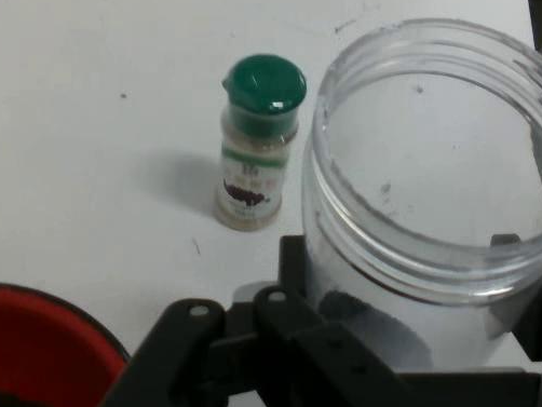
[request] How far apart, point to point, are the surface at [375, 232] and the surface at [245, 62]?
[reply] 17.7 cm
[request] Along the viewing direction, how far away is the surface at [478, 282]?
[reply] 14.2 cm
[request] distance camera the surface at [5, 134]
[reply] 39.3 cm
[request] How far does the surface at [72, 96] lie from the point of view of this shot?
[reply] 41.4 cm
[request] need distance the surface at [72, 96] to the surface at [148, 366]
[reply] 32.7 cm
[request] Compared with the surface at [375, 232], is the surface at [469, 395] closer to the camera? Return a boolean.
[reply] true
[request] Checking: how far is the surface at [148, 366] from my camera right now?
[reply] 11.9 cm
